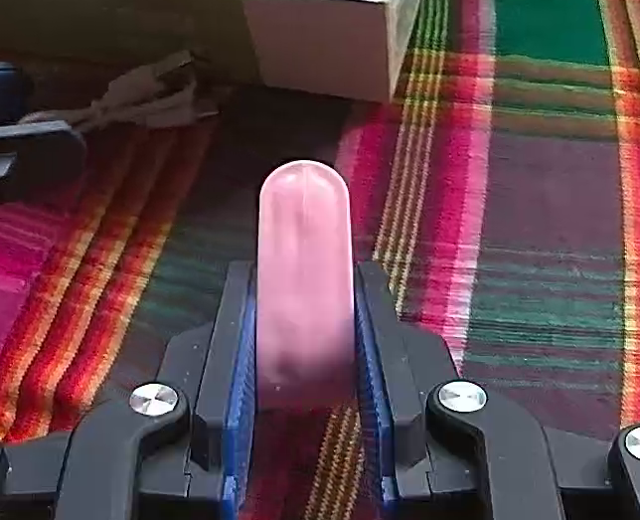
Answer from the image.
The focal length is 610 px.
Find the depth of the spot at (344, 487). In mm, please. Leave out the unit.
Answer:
119
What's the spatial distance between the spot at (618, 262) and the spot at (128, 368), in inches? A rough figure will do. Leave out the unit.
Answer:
5
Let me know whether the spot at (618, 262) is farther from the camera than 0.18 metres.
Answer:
no
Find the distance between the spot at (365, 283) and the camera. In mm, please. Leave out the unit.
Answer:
115
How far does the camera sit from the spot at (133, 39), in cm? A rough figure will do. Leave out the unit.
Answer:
17
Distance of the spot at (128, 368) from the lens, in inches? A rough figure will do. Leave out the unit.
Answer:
5
